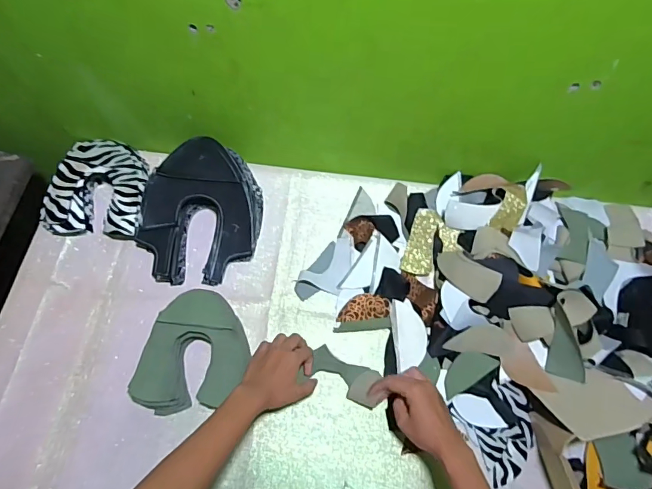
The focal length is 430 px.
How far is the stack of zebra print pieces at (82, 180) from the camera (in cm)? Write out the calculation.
Opposite edges: (46, 189), (145, 188)
Actual size ≈ 17.1 cm
Size in the image = √((145 − 46)² + (189 − 188)²) = 99 px
Depth = focal length × actual size ÷ size in the image = 430 × 17.1 ÷ 99 = 74.3 cm
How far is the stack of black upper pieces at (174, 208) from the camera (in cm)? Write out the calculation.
Opposite edges: (203, 136), (203, 284)
Actual size ≈ 25.0 cm
Size in the image = 284 − 136 = 148 px
Depth = focal length × actual size ÷ size in the image = 430 × 25.0 ÷ 148 = 72.6 cm
